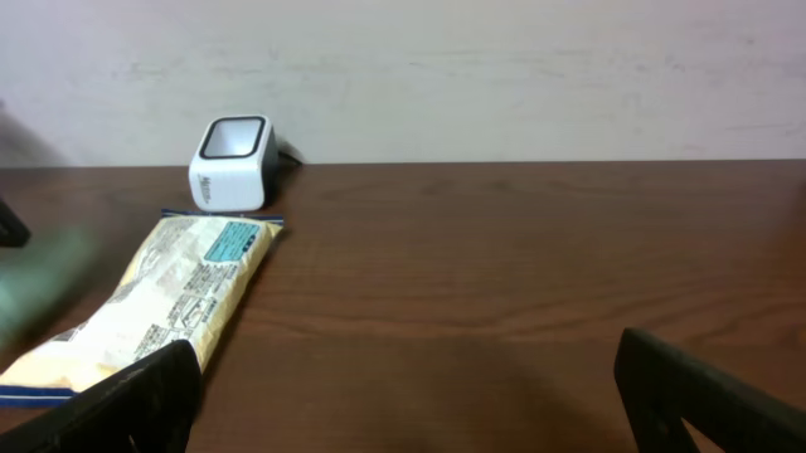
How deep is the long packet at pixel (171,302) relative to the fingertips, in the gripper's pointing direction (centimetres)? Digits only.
19

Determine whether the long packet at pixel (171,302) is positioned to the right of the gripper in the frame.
No.

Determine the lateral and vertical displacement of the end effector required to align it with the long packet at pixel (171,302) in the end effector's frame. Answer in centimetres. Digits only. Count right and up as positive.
(-18, -12)

